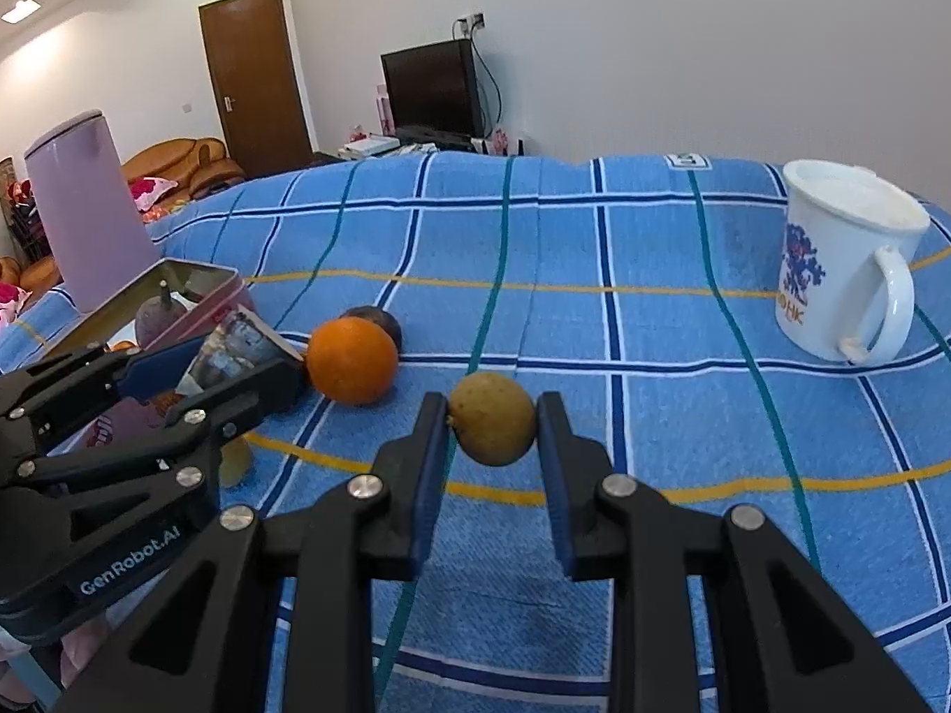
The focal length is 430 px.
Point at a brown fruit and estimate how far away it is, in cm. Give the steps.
Location: (491, 407)
Endpoints: (480, 371), (506, 464)
Span in the image = sqrt((506 - 480)**2 + (464 - 371)**2) = 97 px
Real span ~ 2.7 cm
Distance = focal length * real span / span in the image = 430 * 2.7 / 97 = 12.0 cm
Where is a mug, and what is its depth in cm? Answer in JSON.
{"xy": [852, 228], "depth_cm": 14.9}
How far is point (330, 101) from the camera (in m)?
3.333
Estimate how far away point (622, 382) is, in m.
0.206
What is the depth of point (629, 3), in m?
1.042
